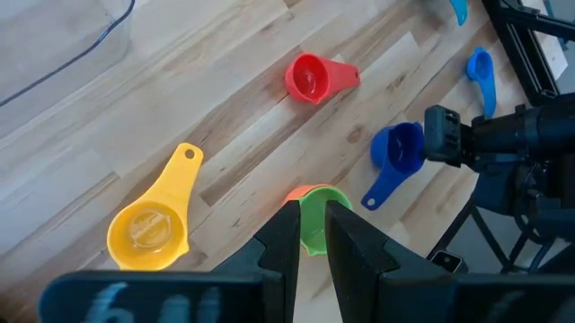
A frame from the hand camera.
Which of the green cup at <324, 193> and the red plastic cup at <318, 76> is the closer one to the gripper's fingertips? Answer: The green cup.
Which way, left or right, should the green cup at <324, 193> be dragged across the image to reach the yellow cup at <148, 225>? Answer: Left.
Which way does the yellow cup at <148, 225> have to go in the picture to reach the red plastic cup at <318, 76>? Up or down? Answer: Up.
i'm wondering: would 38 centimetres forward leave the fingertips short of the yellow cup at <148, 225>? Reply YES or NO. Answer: NO.
